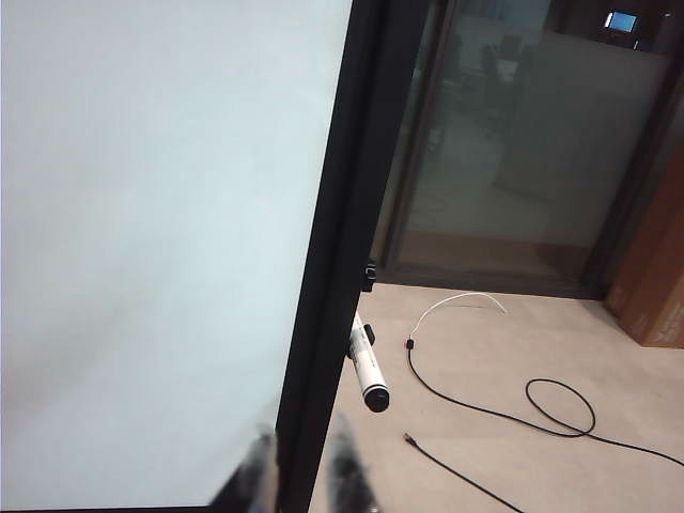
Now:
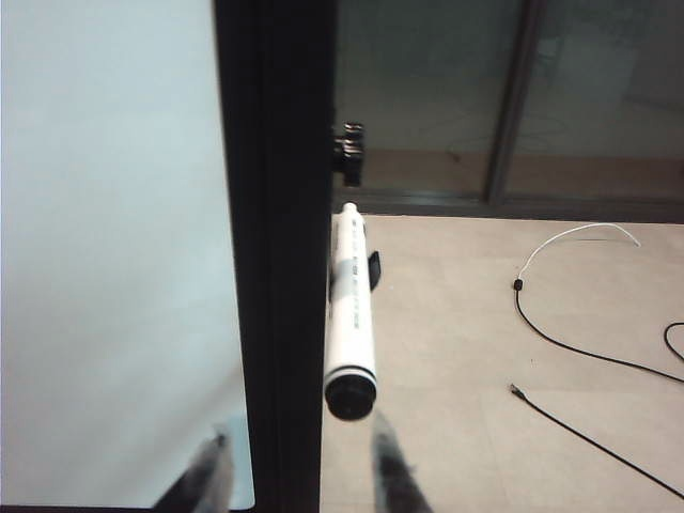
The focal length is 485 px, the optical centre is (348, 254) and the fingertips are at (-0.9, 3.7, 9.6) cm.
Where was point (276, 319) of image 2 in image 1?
[316, 364]
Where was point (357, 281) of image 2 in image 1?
[366, 342]
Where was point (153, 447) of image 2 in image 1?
[211, 453]
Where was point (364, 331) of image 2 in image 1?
[378, 368]
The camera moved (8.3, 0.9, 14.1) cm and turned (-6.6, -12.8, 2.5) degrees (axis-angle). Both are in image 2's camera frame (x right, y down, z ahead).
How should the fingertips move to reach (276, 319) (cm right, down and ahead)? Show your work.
Same point in image 1: (316, 364)
Lens distortion: small
With the camera's turn undone = (316, 364) rotated by (6.6, 12.8, -2.5) degrees = (428, 306)
Disparity in x = 428 − 276 = 152 px
Pixels from centre = 428 − 348 = 80 px
Depth = (focal length × move right − pixels from centre × move ahead) ÷ disparity = (485 × 8.3 − 80 × 14.1) ÷ 152 = (4025.5 − 1128) ÷ 152 = 2897.5 ÷ 152 = 19.1 cm
Right of the camera = (x − centre x) × depth ÷ focal length = (276 − 348) × 19.1 ÷ 485 = -2.8 cm
Down from the camera = (y − centre y) × depth ÷ focal length = (319 − 254) × 19.1 ÷ 485 = 2.6 cm
Offset = (right, down, depth) − fingertips = (-2.8, 2.6, 19.1) − (-0.9, 3.7, 9.6) = (-1.9, -1.1, 9.5) cm
Between the fingers? no
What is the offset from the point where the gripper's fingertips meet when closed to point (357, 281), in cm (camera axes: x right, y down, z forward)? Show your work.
Same point in image 1: (366, 342)
Lens distortion: small
With the camera's turn undone = (366, 342) rotated by (6.6, 12.8, -2.5) degrees = (479, 284)
Disparity in x = 479 − 357 = 122 px
Pixels from centre = 479 − 348 = 131 px
Depth = (focal length × move right − pixels from centre × move ahead) ÷ disparity = (485 × 8.3 − 131 × 14.1) ÷ 122 = (4025.5 − 1847.1) ÷ 122 = 2178.4 ÷ 122 = 17.9 cm
Right of the camera = (x − centre x) × depth ÷ focal length = (357 − 348) × 17.9 ÷ 485 = 0.3 cm
Down from the camera = (y − centre y) × depth ÷ focal length = (281 − 254) × 17.9 ÷ 485 = 1.0 cm
Offset = (right, down, depth) − fingertips = (0.3, 1.0, 17.9) − (-0.9, 3.7, 9.6) = (1.2, -2.7, 8.3) cm
Between the fingers? no
